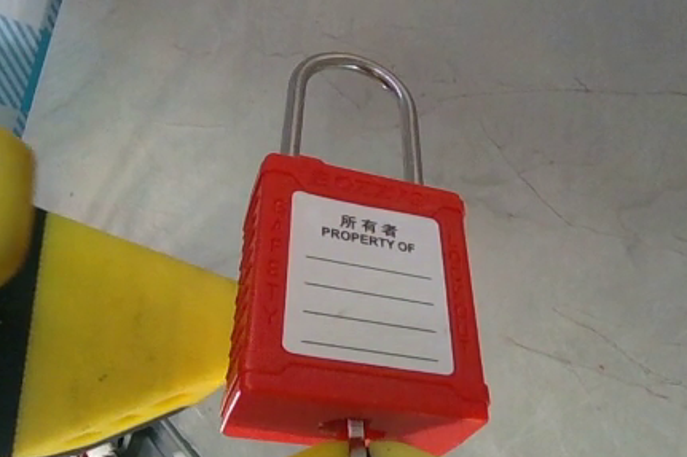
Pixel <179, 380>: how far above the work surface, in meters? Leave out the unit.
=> 0.145
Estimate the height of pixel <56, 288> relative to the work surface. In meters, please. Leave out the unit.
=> 0.161
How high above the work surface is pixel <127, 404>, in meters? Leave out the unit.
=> 0.152
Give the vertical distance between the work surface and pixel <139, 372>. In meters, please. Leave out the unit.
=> 0.150
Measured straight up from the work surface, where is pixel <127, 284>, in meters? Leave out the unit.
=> 0.152
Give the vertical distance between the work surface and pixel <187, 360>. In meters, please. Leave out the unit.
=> 0.144
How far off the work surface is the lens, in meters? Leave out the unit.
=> 0.223
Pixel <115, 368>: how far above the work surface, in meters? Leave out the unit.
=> 0.153
